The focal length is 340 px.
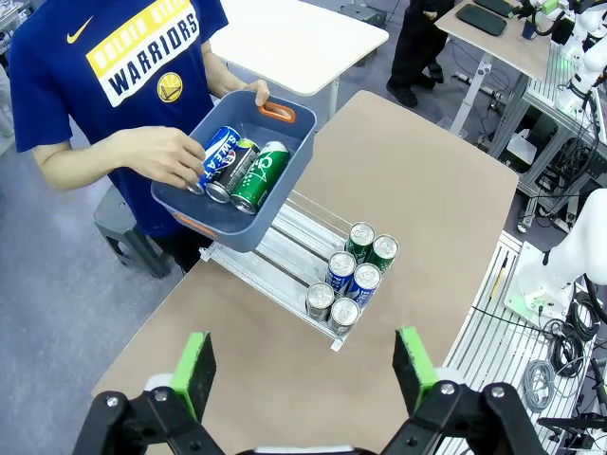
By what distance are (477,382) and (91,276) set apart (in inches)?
74.76

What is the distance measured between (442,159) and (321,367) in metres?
0.666

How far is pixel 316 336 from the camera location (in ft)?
2.314

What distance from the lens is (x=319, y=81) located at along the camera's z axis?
1.100m

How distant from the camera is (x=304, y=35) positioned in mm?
1249

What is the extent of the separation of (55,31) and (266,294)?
66.7 cm

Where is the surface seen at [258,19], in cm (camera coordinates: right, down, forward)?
(-20.6, -93.9, 131.5)

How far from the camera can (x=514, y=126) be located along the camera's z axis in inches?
62.80

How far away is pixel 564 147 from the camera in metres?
1.804

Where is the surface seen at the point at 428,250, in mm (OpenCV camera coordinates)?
(303, 51, 801)

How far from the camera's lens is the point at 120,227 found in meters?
1.343

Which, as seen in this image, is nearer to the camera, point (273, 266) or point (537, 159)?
point (273, 266)

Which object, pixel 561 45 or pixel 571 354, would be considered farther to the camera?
pixel 561 45

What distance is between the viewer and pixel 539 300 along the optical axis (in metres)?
0.824

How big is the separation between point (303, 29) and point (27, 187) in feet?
7.344

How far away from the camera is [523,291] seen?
2.845 ft

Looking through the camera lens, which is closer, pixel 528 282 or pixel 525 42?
pixel 528 282
